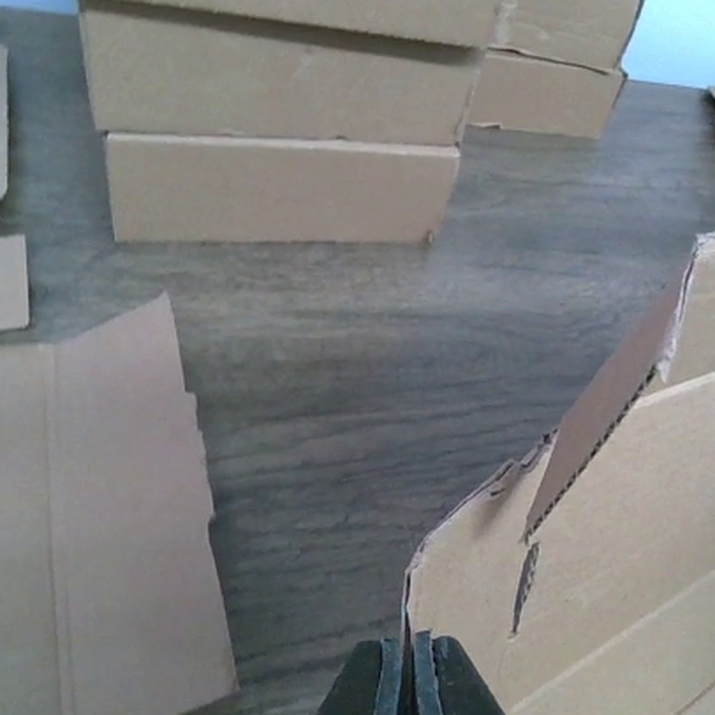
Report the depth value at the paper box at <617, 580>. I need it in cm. Roughly 20.9 cm from the viewpoint.
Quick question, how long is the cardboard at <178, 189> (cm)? Around 17.9 cm long.
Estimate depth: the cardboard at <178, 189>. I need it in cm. 34.2 cm or so.
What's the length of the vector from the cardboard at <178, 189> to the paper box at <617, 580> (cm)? 27.6 cm or so.
